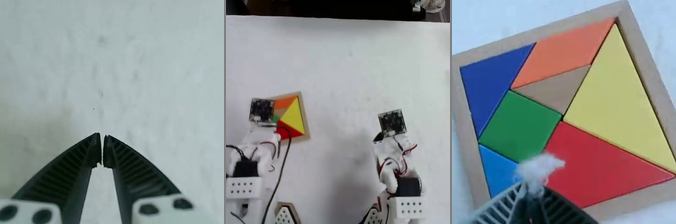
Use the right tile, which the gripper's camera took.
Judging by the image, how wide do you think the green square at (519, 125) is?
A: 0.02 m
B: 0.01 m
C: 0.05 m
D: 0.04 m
D: 0.04 m
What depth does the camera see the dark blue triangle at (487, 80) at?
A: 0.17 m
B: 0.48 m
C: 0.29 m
A: 0.17 m
